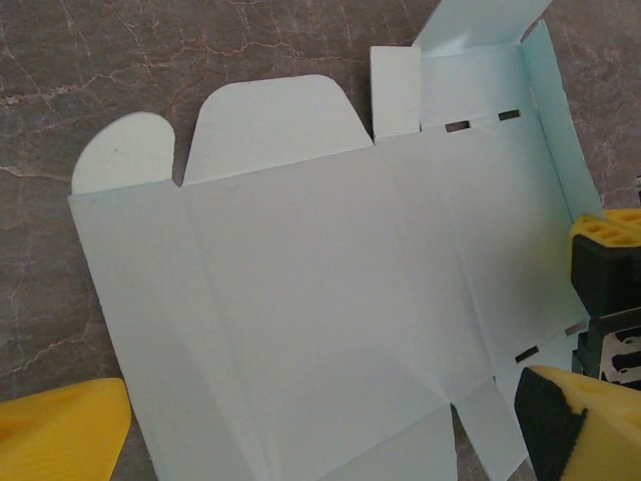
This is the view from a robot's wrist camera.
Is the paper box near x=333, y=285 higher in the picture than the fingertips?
yes
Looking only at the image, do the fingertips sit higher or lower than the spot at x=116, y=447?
higher
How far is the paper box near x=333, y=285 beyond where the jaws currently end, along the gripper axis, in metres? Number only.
0.093
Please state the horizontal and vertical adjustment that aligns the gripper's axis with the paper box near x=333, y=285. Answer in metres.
right: 0.006, down: 0.030
